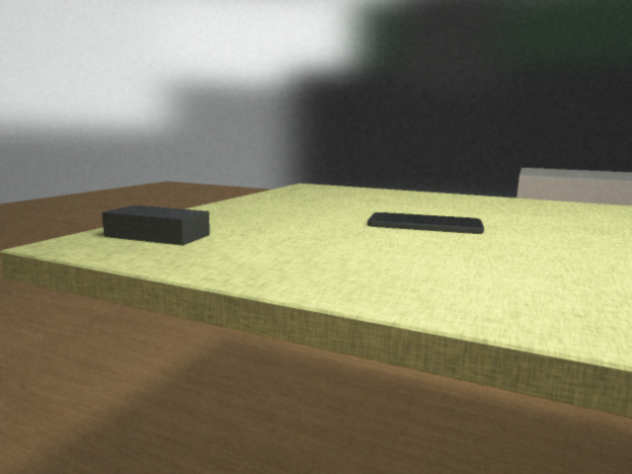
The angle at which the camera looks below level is 13°.
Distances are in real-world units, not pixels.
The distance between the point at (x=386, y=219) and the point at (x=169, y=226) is 27cm.
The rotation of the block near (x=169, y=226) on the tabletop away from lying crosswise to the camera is 19°.
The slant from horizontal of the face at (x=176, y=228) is 90°.
